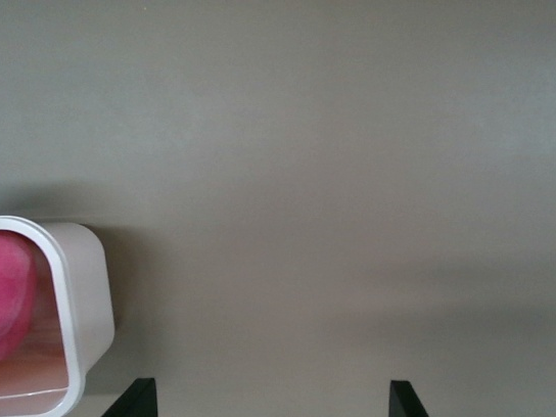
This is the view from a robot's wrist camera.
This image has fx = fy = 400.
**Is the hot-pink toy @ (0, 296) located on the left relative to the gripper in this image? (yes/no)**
Yes

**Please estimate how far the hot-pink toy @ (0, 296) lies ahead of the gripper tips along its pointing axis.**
About 10.8in.

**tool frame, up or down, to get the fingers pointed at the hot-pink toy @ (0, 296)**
Down.

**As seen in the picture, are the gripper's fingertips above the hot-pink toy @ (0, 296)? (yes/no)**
No.

